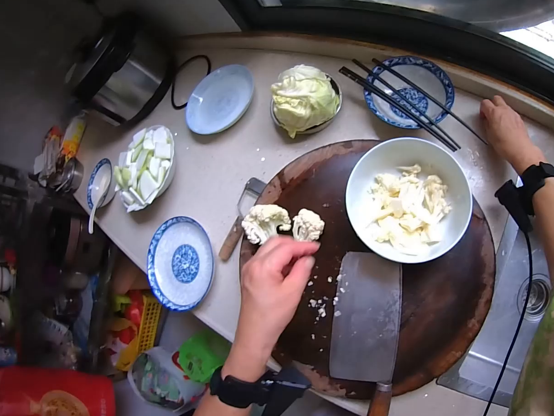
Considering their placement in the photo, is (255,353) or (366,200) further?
(366,200)

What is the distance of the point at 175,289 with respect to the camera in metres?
0.535

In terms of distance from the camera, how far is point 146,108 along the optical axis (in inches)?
26.89

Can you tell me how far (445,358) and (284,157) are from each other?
422mm

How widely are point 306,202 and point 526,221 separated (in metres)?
0.325

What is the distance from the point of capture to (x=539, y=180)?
0.227 meters

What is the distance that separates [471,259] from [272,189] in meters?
0.317

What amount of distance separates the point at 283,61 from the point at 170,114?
31.8 cm

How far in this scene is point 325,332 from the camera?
368mm

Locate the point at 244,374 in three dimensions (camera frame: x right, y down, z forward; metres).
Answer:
(-0.037, 0.165, 0.244)

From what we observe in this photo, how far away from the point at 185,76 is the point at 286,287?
2.128 ft

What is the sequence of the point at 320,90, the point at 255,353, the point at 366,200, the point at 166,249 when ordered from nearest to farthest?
the point at 255,353, the point at 366,200, the point at 320,90, the point at 166,249

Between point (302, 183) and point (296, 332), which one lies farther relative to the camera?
point (302, 183)

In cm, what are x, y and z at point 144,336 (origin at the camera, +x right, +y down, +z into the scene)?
(-79.4, 72.2, 137.1)

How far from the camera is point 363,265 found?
36.3 cm

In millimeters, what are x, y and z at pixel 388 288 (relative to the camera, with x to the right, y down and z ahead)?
(147, 106, 340)

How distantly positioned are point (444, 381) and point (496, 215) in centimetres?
27.5

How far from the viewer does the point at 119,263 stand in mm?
1111

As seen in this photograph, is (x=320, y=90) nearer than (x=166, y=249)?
Yes

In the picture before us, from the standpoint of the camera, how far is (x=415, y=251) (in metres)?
0.313

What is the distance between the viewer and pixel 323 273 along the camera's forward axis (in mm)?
387

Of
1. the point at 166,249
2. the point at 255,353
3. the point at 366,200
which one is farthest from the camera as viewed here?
the point at 166,249

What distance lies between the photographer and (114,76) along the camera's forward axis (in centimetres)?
61.9
